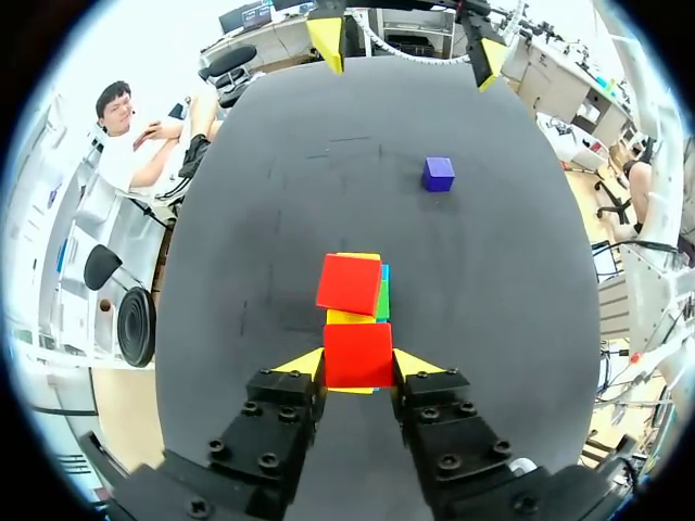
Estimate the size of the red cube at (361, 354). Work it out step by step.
True span ≈ 3.2 cm
Endpoints: (325, 356), (393, 354)
Span in pixels = sqrt((393 - 325)^2 + (356 - 354)^2) = 68 px
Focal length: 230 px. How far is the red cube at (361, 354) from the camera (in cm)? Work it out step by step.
Depth = focal length * true span / span in pixels = 230 * 3.2 / 68 = 10.8 cm
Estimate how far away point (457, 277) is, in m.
0.233
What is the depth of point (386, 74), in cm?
37.0
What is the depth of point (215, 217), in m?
0.293
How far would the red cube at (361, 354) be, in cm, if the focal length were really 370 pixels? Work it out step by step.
Depth = focal length * true span / span in pixels = 370 * 3.2 / 68 = 17.4 cm
